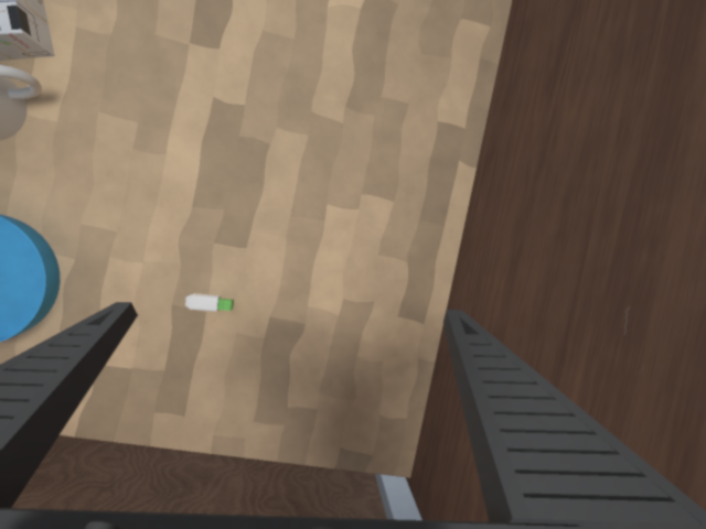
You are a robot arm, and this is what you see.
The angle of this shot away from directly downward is 7°.
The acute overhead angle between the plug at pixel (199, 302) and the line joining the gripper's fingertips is 5°.
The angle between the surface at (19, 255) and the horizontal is 0°.
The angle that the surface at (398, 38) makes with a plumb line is 90°.
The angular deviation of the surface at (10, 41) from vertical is 0°.
